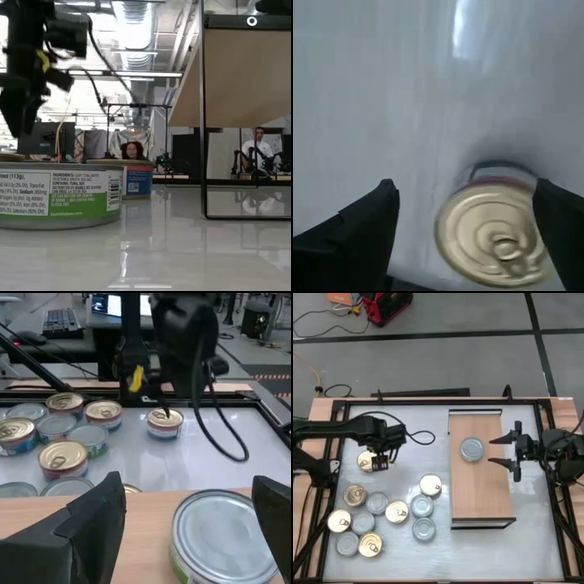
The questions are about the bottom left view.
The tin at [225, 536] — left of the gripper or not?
no
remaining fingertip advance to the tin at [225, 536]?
2.3 in
